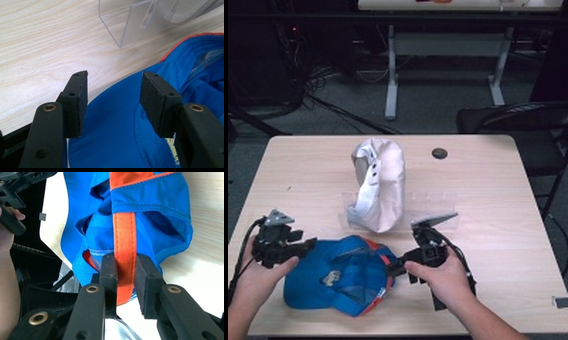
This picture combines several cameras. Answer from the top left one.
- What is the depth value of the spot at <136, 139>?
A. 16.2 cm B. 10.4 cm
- A
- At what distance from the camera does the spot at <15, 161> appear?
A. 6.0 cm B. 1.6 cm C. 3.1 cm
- A
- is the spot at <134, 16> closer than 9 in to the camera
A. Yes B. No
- A
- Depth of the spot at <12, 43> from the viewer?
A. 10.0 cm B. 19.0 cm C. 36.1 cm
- B
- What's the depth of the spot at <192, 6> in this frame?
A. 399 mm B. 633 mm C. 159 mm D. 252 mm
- C
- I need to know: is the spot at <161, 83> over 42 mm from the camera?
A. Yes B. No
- A
